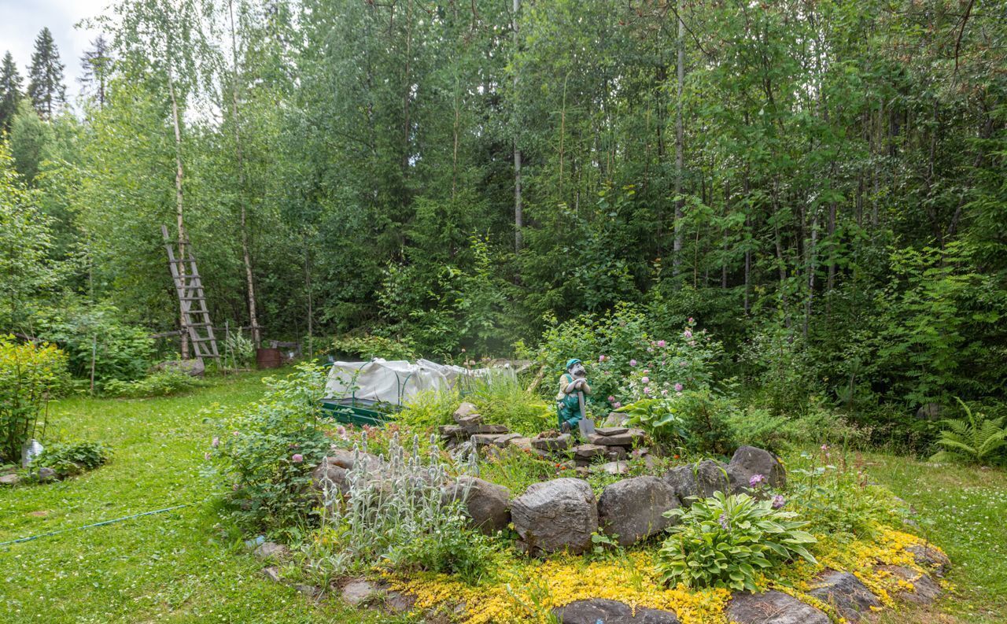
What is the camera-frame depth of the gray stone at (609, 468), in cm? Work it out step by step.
Edges: (590, 468), (628, 465)
Actual size across the view: about 29.6 cm
Size in the image = sqrt((628 - 590)^2 + (468 - 465)^2) = 38 px
Focal length: about 510 px
Distance = focal length * actual size / size in the image = 510 * 29.6 / 38 = 397.3 cm
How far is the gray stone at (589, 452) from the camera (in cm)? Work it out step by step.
Edges: (573, 452), (606, 449)
Actual size across the view: about 27.4 cm
Size in the image = sqrt((606 - 573)^2 + (452 - 449)^2) = 33 px
Distance = focal length * actual size / size in the image = 510 * 27.4 / 33 = 423.5 cm
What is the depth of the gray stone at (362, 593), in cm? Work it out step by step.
Edges: (341, 598), (376, 585)
Actual size across the view: about 22.0 cm
Size in the image = sqrt((376 - 341)^2 + (598 - 585)^2) = 37 px
Distance = focal length * actual size / size in the image = 510 * 22.0 / 37 = 303.2 cm
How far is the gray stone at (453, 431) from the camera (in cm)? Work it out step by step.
Edges: (439, 431), (467, 431)
Actual size across the view: about 28.3 cm
Size in the image = 467 - 439 = 28 px
Distance = focal length * actual size / size in the image = 510 * 28.3 / 28 = 515.5 cm
